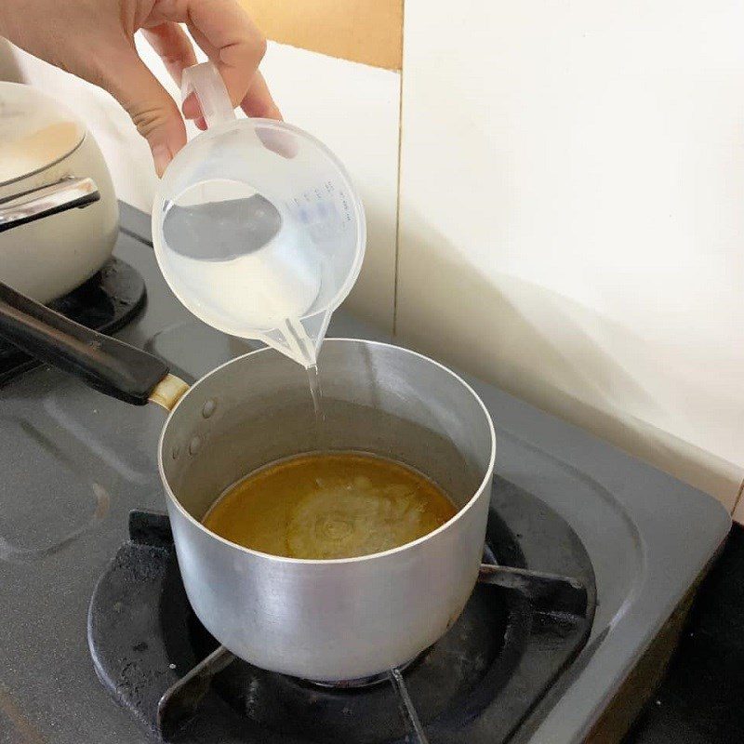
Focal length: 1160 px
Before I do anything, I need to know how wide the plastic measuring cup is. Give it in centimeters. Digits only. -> 9.8
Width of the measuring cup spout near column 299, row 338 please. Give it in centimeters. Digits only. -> 2.8
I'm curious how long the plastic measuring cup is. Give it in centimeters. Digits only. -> 14.9
